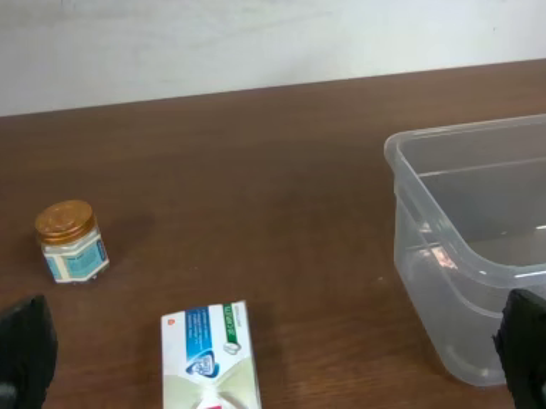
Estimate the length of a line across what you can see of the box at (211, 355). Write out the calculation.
Real size ≈ 4.8 cm
Edges: (162, 358), (251, 354)
Size in the image = √((251 - 162)² + (358 - 354)²) = 89 px
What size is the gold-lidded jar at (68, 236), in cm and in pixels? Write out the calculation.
Real size ≈ 5.7 cm
Edges: (59, 204), (82, 281)
Size in the image = √((82 - 59)² + (281 - 204)²) = 80 px
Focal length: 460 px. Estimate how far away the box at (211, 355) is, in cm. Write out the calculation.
Distance = focal length × real size / size in the image = 460 × 4.8 / 89 = 24.8 cm
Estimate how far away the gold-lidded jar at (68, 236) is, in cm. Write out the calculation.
Distance = focal length × real size / size in the image = 460 × 5.7 / 80 = 32.8 cm
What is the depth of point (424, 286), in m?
0.282
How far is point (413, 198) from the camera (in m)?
0.252
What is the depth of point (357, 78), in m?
0.638
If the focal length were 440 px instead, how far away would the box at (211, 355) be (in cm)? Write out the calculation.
Distance = focal length × real size / size in the image = 440 × 4.8 / 89 = 23.7 cm
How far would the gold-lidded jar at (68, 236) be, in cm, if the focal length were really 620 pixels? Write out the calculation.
Distance = focal length × real size / size in the image = 620 × 5.7 / 80 = 44.2 cm
